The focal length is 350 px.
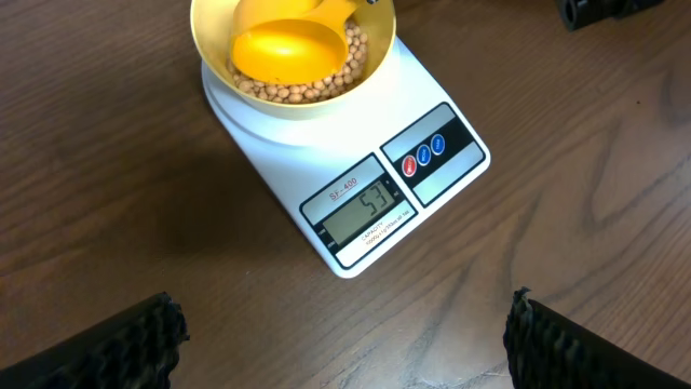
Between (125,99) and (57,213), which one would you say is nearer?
(57,213)

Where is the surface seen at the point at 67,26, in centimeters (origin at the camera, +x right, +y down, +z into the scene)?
(-22.4, -13.4, 27.6)

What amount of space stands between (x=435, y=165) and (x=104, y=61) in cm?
27.0

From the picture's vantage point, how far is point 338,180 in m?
0.245

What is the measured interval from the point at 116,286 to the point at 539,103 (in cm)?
36.2

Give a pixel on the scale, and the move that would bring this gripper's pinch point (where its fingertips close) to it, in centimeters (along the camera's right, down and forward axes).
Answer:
[275, 146], offset (-5.0, -6.8, 14.6)

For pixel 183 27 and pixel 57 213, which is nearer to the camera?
pixel 57 213

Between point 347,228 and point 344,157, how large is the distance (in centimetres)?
5.0

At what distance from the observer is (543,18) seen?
0.331 metres

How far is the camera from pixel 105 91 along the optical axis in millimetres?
266

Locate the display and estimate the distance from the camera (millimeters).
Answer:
[358, 212], 245 millimeters

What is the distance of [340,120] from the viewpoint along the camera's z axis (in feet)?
0.807

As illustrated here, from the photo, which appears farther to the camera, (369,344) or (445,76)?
(445,76)

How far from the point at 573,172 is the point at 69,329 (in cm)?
39.3

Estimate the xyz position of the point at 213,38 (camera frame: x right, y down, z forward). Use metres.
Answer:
(-0.081, -0.094, 0.208)

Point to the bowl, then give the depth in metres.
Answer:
[211,54], 0.202 metres

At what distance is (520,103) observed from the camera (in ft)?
1.001

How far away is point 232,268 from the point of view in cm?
24.5

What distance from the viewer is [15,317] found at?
22.3cm

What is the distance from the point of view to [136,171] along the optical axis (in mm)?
254
